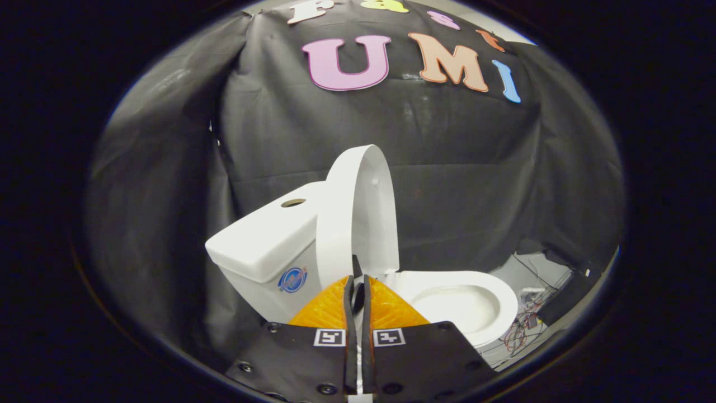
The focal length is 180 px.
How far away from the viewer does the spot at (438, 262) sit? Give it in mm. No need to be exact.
790 mm
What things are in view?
Toilet, colourful letters, black cloth, cables, gripper
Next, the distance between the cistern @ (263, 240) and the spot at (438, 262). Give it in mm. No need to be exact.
813 mm
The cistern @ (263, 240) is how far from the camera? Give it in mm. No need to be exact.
182 mm
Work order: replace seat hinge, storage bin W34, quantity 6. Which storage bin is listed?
W34
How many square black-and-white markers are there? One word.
Two
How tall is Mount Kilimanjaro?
About 5,895 metres
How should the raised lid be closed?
Guide it down slowly by its edge so it doesn't slam.
